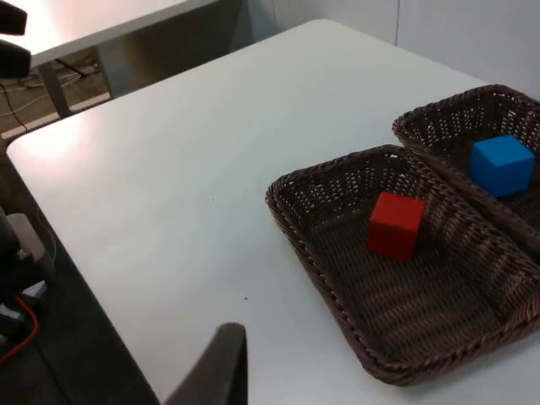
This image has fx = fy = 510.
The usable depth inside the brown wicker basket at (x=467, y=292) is 52 millimeters.
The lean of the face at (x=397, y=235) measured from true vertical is 0 degrees.
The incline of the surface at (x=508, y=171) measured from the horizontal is 87 degrees.
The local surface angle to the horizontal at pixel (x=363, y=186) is 69 degrees.
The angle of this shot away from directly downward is 49 degrees.
